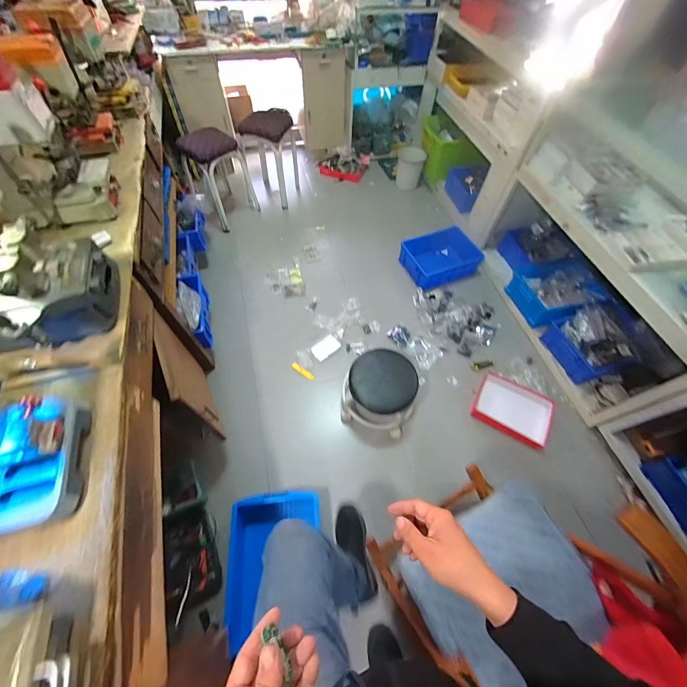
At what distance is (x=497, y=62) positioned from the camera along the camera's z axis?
5.263ft

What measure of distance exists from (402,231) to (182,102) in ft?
5.269

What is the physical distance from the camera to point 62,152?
83.5cm

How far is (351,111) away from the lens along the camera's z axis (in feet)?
7.073

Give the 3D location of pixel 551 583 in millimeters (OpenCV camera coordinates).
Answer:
(549, 633, 814)

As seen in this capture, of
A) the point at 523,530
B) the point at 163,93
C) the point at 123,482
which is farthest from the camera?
the point at 163,93

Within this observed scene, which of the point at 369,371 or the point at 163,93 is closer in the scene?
the point at 369,371

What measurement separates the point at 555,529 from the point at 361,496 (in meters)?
0.656

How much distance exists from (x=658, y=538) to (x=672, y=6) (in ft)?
5.925

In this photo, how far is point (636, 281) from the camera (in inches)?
43.30

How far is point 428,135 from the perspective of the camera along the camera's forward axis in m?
2.013

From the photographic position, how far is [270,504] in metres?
1.109

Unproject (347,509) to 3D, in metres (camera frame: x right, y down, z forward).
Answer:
(0.013, 0.511, 0.949)

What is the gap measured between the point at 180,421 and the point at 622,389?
6.106 ft

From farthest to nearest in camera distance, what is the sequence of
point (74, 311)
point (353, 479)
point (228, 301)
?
point (228, 301) → point (353, 479) → point (74, 311)

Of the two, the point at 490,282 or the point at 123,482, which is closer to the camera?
the point at 123,482

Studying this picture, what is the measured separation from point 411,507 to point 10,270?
2.691 ft

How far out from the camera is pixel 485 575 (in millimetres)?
351

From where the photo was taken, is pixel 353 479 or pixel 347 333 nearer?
pixel 353 479

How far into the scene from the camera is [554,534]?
86.5 cm

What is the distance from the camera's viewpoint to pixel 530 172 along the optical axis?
4.770 feet

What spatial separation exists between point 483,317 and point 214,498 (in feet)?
5.104

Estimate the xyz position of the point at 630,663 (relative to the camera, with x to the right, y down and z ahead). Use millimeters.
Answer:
(611, 683, 657)
